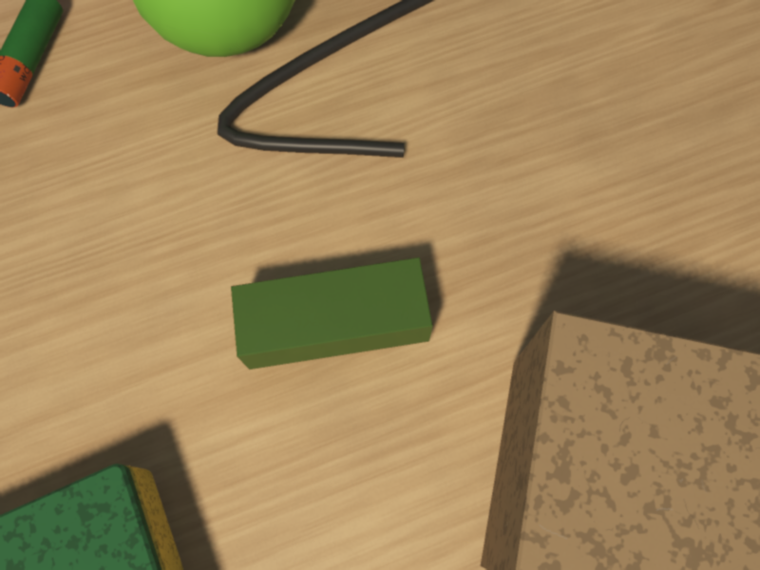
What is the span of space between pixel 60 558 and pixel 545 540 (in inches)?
5.54

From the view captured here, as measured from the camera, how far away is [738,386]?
173 millimetres

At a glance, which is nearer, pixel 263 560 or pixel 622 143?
pixel 263 560

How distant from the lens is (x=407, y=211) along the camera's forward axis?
26.3cm

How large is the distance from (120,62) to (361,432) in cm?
19.0

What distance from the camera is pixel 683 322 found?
0.247 m

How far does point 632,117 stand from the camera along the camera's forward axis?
0.276 m

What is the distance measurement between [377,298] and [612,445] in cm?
9.2

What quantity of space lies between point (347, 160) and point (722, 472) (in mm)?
174

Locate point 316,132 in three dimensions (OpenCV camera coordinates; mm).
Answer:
(-26, -63, 276)

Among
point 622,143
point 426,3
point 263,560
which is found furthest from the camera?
point 426,3

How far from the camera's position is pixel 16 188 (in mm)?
270

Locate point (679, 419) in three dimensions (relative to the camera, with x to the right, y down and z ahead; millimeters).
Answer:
(76, 34, 171)

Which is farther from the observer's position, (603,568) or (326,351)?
(326,351)

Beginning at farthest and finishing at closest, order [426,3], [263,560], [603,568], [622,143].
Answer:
[426,3] > [622,143] > [263,560] > [603,568]

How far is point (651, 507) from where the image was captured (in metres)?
0.164

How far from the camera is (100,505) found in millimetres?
203

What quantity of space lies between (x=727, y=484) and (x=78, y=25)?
30.3 cm

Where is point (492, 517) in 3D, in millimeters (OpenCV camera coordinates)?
(36, 75, 215)

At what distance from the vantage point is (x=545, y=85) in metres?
0.281

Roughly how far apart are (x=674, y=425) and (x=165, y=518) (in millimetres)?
162

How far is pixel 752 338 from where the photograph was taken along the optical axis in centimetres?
24.4
